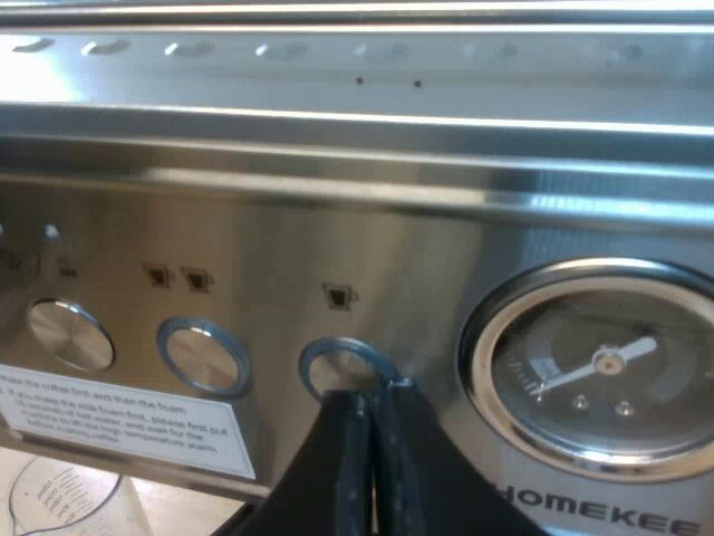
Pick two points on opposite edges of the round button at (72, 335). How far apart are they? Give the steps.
Physical span ≈ 2.0 cm
Edge pixels: (34, 304), (109, 365)
Apparent span = √((109 - 34)² + (365 - 304)²) = 97 px
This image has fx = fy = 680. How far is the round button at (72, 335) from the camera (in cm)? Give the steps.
Depth = focal length · physical span / apparent span = 680 · 2.0 / 97 = 14.0 cm
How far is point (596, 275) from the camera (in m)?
0.100
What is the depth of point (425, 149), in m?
0.097
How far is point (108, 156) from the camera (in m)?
0.113
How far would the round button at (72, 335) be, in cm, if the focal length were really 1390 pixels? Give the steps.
Depth = focal length · physical span / apparent span = 1390 · 2.0 / 97 = 28.7 cm
